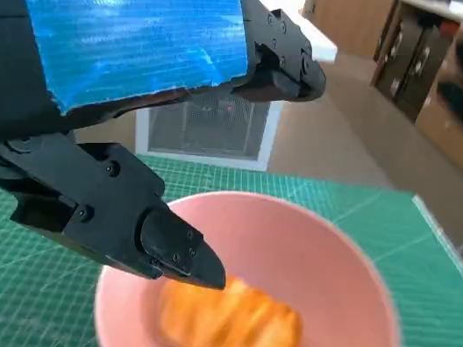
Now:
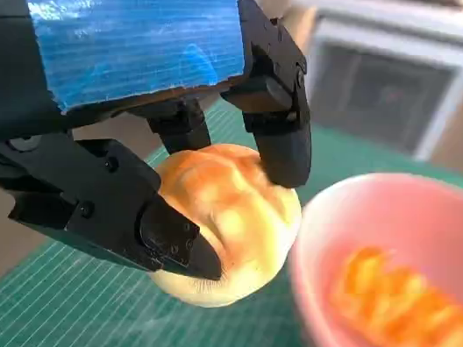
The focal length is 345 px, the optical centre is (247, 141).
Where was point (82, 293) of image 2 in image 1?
out of view
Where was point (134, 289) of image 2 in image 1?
out of view
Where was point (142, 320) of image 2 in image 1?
out of view
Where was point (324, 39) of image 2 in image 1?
hidden
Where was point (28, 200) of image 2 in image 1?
on the gripper
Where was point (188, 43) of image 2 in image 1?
moved
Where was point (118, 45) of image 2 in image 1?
on the gripper
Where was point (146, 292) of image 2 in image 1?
out of view
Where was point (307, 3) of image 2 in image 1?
hidden
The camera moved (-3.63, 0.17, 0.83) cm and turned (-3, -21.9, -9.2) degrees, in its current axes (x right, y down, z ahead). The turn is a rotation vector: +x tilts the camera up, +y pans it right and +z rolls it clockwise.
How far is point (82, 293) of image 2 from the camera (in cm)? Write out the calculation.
Match in image 1: out of view, so can't triangulate
Estimated depth ≈ 27.2 cm
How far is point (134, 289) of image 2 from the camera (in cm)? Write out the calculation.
Match in image 1: out of view, so can't triangulate
Estimated depth ≈ 28.0 cm
